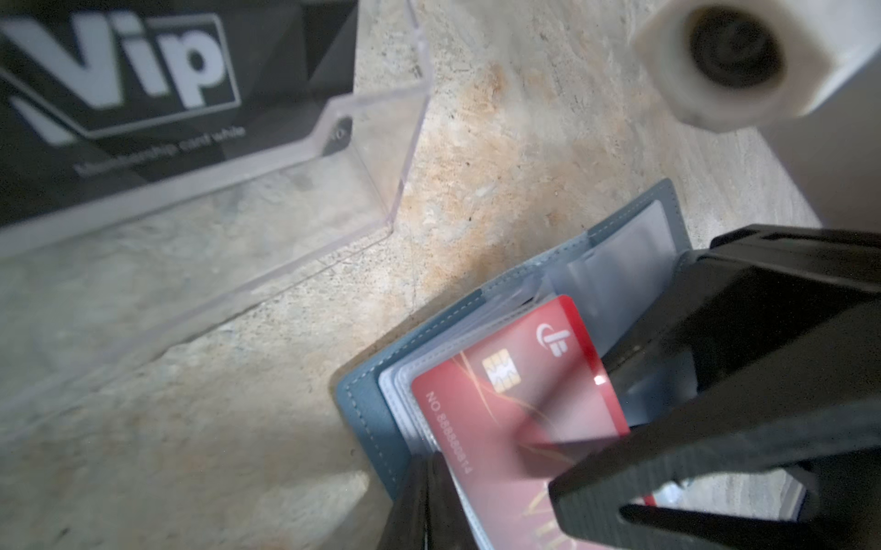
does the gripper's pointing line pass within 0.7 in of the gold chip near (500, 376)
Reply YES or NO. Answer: NO
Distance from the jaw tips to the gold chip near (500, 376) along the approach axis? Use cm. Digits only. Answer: 0.9
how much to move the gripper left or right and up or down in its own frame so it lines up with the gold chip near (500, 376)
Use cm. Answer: right by 2.3, then up by 2.6
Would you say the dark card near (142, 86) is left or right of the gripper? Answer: left
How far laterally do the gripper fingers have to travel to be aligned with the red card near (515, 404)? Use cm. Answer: right by 2.8
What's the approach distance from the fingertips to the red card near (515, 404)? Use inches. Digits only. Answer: 0.2
